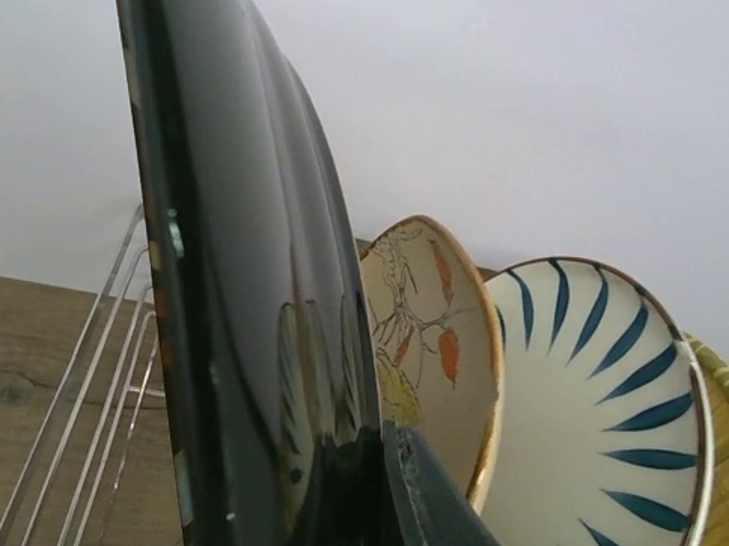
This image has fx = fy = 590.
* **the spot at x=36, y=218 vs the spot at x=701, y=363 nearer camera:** the spot at x=701, y=363
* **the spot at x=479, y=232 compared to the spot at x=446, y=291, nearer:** the spot at x=446, y=291
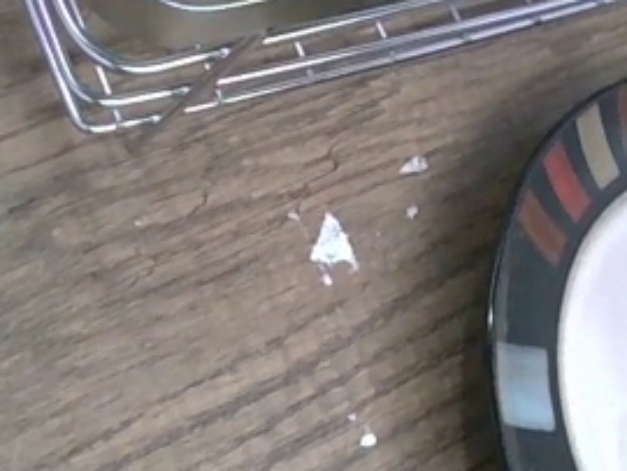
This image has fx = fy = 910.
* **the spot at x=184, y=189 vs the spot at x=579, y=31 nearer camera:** the spot at x=184, y=189
